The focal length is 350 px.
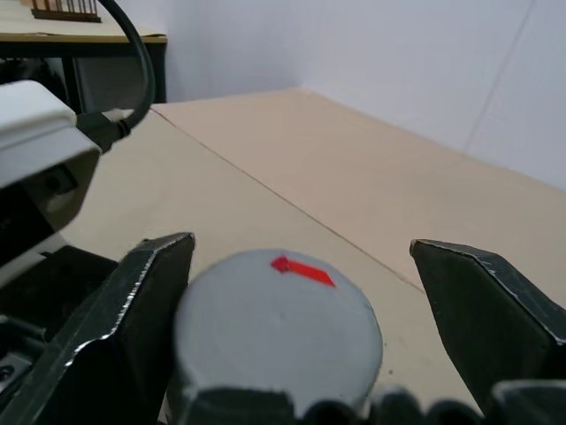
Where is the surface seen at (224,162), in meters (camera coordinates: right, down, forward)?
(-0.076, -0.068, 0.483)

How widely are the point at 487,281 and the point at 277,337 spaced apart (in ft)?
0.14

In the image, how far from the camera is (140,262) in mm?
71

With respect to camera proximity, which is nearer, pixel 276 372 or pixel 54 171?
pixel 276 372

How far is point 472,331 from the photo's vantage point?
0.07 meters

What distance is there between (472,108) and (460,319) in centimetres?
65.6

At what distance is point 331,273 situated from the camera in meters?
0.09

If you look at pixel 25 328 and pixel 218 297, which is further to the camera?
pixel 25 328

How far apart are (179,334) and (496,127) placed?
68.6 cm

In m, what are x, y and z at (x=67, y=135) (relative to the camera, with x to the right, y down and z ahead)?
(-0.063, -0.023, 0.104)

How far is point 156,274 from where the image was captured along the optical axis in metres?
0.07

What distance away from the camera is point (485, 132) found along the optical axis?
2.012 ft

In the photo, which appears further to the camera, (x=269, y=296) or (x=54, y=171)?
(x=54, y=171)

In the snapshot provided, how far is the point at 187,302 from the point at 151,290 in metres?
0.01

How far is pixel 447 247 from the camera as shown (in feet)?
0.28

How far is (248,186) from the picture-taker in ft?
1.42

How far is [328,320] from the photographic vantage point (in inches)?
2.90

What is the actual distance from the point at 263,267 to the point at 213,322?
1.9 cm

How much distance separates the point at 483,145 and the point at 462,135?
0.130 feet

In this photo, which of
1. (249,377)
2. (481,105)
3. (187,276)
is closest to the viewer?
(249,377)

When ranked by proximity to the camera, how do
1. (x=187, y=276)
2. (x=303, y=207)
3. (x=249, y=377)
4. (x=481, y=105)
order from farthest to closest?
(x=481, y=105) > (x=303, y=207) > (x=187, y=276) > (x=249, y=377)

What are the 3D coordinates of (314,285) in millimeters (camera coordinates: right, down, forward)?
(8, 17, 81)

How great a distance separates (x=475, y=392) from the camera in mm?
73
